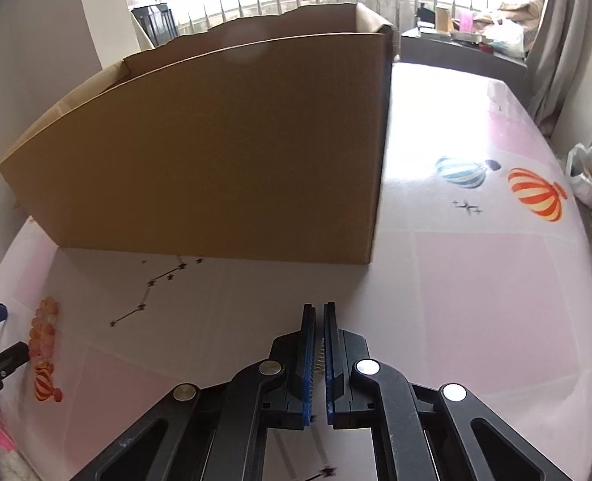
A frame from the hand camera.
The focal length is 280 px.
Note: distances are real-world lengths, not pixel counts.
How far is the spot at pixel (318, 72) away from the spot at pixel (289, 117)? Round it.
My estimate is 2cm.

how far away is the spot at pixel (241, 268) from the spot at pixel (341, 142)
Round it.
Around 10cm, point to point.

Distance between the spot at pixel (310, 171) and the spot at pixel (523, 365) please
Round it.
The distance is about 14cm.

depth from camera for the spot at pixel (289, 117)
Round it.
8cm from the camera.

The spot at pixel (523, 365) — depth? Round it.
It's roughly 9cm from the lens.

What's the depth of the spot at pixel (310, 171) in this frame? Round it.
Looks like 10cm.

